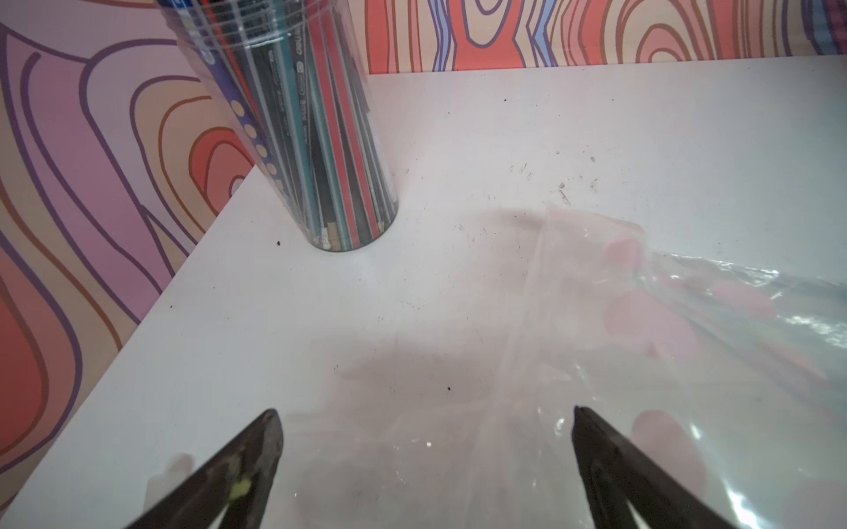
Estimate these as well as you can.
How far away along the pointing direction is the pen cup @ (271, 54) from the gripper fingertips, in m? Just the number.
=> 0.090
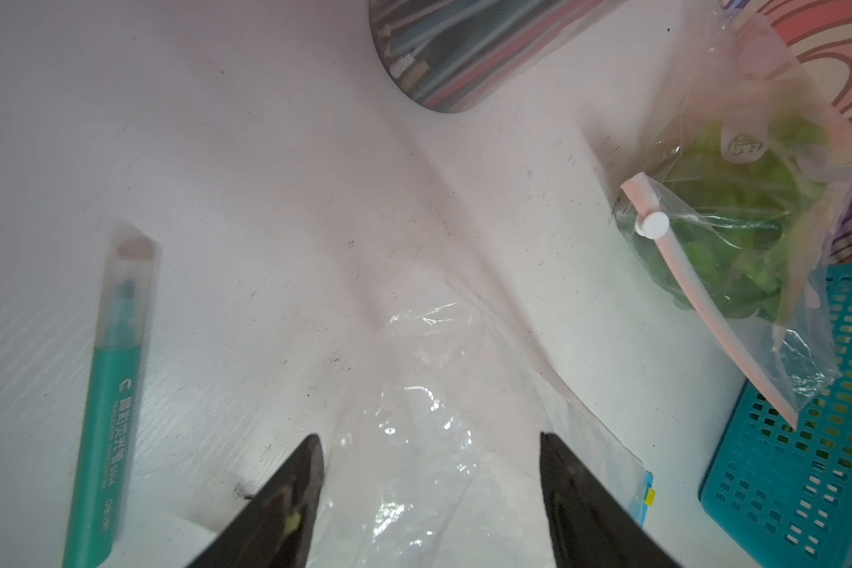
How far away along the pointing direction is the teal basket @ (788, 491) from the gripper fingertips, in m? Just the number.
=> 0.113
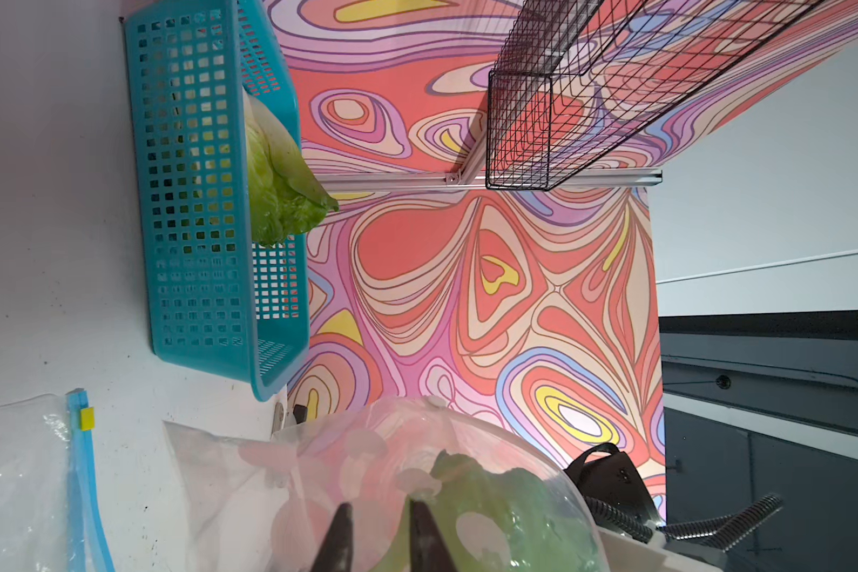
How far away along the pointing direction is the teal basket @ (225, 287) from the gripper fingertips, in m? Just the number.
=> 0.222
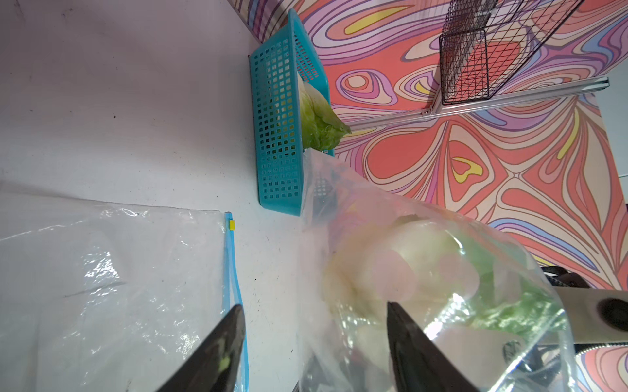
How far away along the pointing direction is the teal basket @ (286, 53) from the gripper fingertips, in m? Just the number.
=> 0.370
